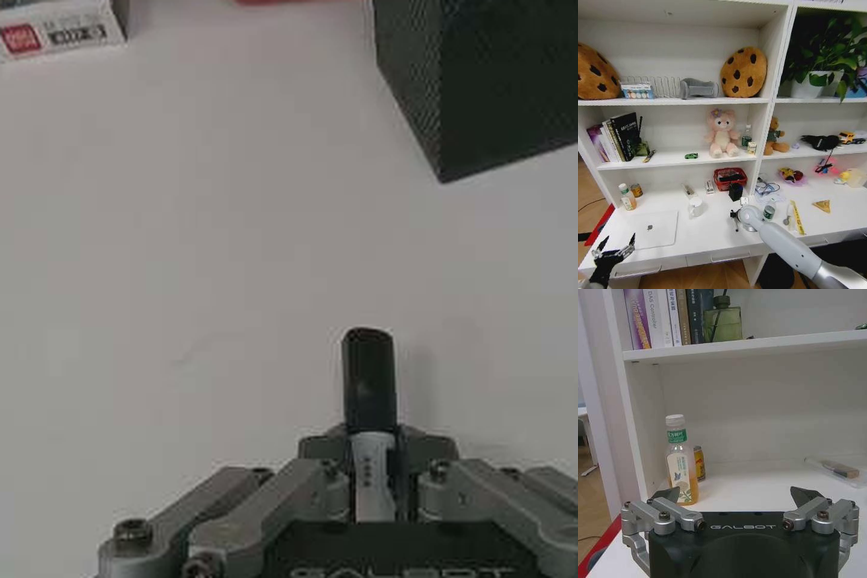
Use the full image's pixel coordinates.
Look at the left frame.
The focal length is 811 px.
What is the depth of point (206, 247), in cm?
28.9
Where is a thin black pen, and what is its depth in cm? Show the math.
Location: (365, 369)
Opposite edges: (344, 424), (396, 424)
Apparent size = 396 − 344 = 52 px
Physical size ≈ 1.3 cm
Distance = focal length × physical size ÷ apparent size = 811 × 1.3 ÷ 52 = 20.3 cm
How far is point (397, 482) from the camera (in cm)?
20.2
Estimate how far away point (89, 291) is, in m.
0.284
